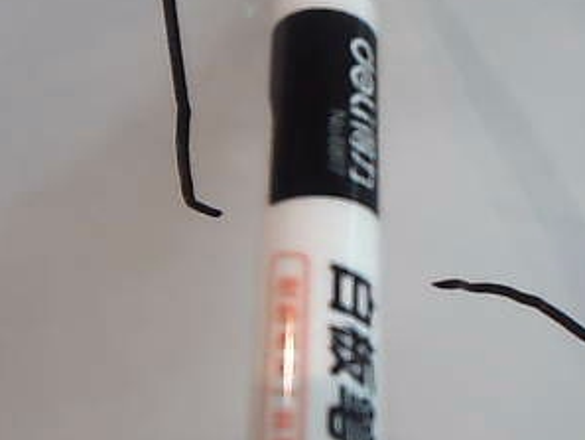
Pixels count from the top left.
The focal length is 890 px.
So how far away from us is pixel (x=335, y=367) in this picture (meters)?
Looks like 0.093 meters.

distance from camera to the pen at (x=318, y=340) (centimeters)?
Depth: 9.4 centimeters.

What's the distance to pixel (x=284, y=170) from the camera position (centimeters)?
That's 10.5 centimeters.

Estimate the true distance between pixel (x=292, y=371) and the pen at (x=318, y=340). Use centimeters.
I'd say 0.4 centimeters.

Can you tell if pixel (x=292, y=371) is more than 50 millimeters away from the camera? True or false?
true

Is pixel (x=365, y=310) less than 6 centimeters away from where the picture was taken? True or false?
false

